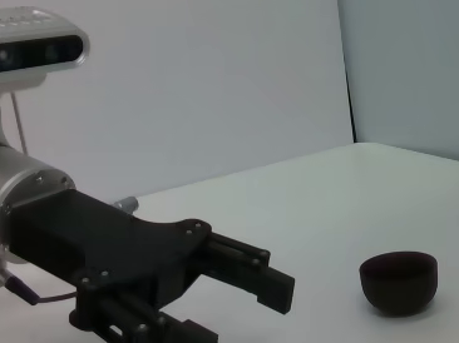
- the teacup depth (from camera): 0.469 m.
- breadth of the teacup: 0.048 m.
